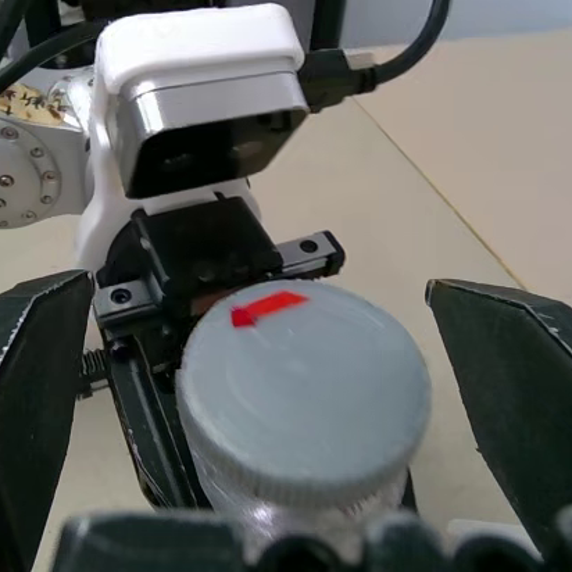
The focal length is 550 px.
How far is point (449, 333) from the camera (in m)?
0.094
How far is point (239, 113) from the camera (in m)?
0.118
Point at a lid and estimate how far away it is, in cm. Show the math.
Location: (304, 392)
Edge pixels: (191, 338), (413, 449)
Size in pixels = √((413 − 191)² + (449 − 338)²) = 248 px
Actual size ≈ 4.3 cm
Depth = focal length × actual size / size in pixels = 550 × 4.3 / 248 = 9.5 cm
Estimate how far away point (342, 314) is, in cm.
10.5
